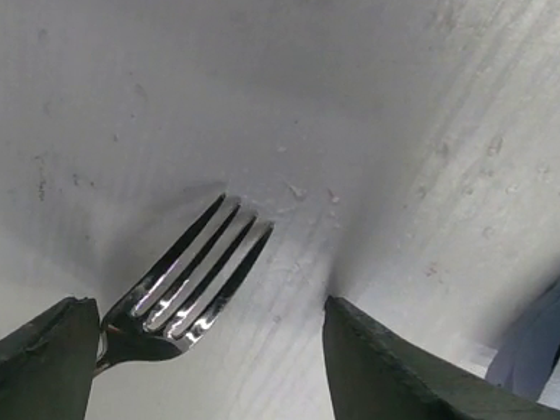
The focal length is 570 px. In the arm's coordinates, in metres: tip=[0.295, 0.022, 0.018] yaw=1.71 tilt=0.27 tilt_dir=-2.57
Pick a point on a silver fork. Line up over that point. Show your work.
Silver fork: pixel (166, 313)
Where the gripper would land: (208, 306)
Error right in the picture: about -0.011 m
Error up in the picture: about -0.001 m
Picture right, in the arm's axes = (cos(yaw), sin(yaw)) = (cos(1.71), sin(1.71)) = (-0.139, 0.990)
Picture up, in the arm's axes = (-sin(yaw), cos(yaw)) = (-0.990, -0.139)
Move = error right * picture right + error up * picture up = -0.011 * (-0.139, 0.990) + (-0.001) * (-0.990, -0.139) = (0.003, -0.011) m
Goal = tip + move = (0.295, 0.022) + (0.003, -0.011) = (0.298, 0.011) m
Distance to move = sqrt(0.003^2 + (-0.011)^2) = 0.011 m
Lined up before moving (within 0.02 m)? 0.011 < 0.02, so yes
